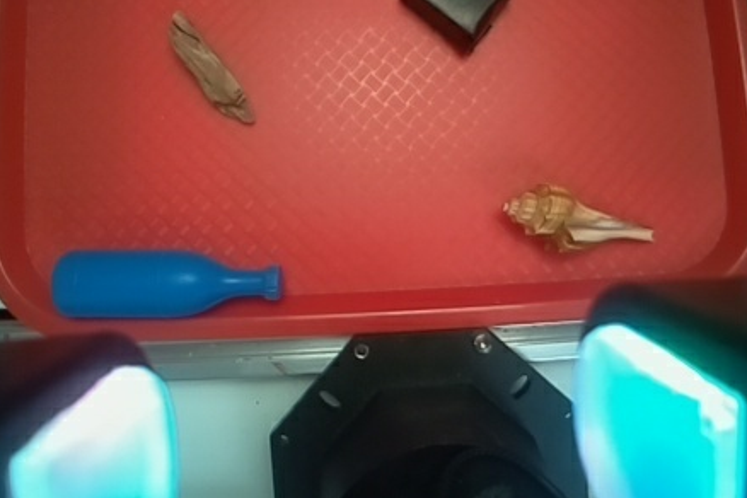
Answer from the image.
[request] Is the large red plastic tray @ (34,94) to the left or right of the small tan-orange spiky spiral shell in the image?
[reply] left
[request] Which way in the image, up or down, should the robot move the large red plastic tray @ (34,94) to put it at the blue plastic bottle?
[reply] down
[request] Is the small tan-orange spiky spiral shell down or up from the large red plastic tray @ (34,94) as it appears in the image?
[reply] down
